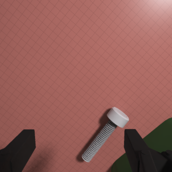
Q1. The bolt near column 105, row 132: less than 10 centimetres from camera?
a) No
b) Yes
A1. a

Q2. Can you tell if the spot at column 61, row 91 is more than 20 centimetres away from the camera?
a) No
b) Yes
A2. b

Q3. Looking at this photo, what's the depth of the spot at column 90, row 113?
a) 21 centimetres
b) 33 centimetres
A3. b

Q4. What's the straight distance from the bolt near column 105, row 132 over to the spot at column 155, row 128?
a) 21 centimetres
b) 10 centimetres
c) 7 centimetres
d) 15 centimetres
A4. b

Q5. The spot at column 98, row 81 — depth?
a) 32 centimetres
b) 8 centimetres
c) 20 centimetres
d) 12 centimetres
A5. a

